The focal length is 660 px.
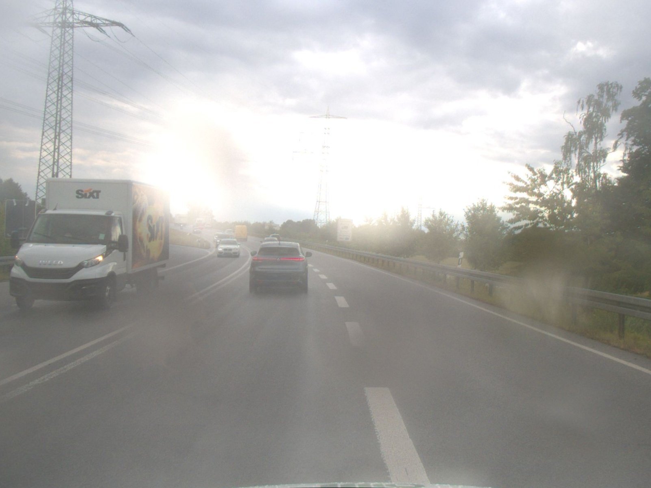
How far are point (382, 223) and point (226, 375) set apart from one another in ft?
204

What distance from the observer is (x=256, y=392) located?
6.71 meters

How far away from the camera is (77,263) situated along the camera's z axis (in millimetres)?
15230

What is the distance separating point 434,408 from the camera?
6155 mm

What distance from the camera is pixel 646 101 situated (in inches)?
2187

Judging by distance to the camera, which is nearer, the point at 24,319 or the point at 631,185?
the point at 24,319

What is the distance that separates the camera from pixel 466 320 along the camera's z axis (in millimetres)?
13259

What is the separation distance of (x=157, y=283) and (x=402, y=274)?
14183 mm

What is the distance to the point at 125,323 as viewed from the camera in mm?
12366

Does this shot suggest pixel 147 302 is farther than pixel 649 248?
No

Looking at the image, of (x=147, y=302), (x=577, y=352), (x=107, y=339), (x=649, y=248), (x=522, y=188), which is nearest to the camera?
(x=577, y=352)

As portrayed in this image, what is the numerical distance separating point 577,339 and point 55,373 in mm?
7812

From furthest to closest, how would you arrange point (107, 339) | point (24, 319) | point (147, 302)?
point (147, 302)
point (24, 319)
point (107, 339)

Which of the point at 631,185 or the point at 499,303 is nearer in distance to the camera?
the point at 499,303

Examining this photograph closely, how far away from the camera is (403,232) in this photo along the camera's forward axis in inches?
2319

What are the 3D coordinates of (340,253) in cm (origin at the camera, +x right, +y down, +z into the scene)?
(139, 90, 6159)

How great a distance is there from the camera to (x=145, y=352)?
9205mm

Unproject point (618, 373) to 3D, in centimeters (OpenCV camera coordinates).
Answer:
(353, 149, 786)

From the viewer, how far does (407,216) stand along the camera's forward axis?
2333 inches

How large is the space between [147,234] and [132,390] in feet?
37.6

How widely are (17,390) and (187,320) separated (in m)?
6.21

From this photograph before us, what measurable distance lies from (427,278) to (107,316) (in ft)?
50.4

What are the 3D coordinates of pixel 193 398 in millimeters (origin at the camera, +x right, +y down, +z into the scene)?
(-1308, 1453, 6518)
